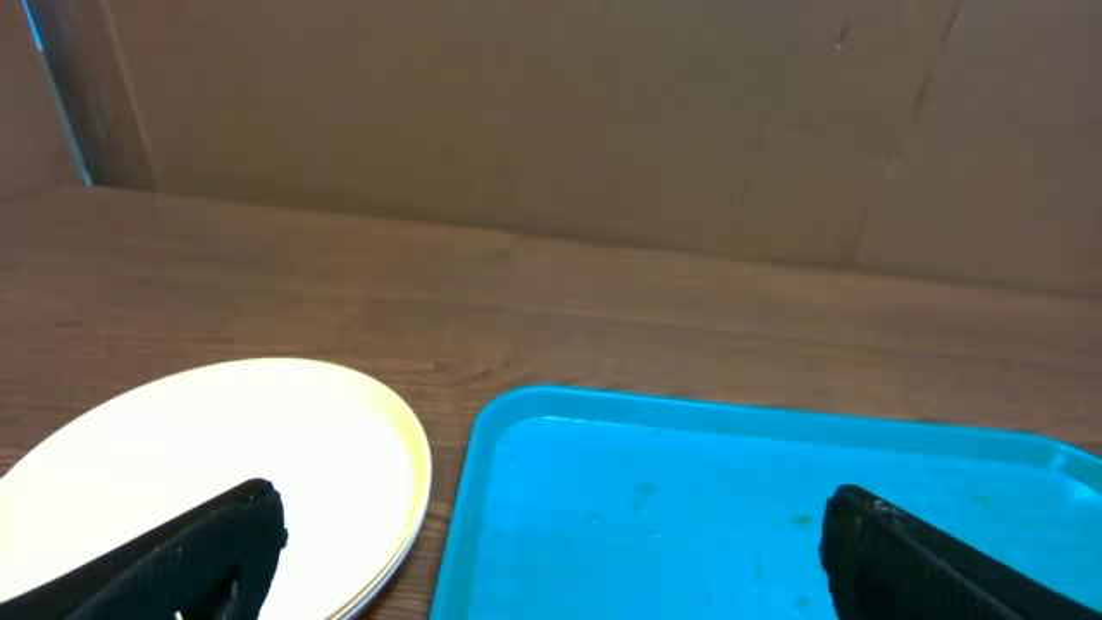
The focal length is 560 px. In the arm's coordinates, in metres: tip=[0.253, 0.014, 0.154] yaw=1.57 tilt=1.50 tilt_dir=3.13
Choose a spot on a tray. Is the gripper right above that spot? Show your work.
Tray: pixel (641, 500)
Where the gripper would land: below the picture
Gap right in the picture ≈ 0.069 m
Gap up in the picture ≈ 0.149 m
Picture right, in the arm's axes = (cos(yaw), sin(yaw)) = (cos(1.57), sin(1.57)) = (0.001, 1.000)
Picture up, in the arm's axes = (-sin(yaw), cos(yaw)) = (-1.000, 0.001)
Move = gap right · picture right + gap up · picture up = 0.069 · (0.001, 1.000) + 0.149 · (-1.000, 0.001) = (-0.149, 0.069) m
New position = tip + move = (0.253, 0.014) + (-0.149, 0.069) = (0.104, 0.083) m
Distance to move = √((-0.149)² + 0.069²) = 0.164 m
Lined up (within 0.02 m)? 0.164 ≥ 0.02, so no
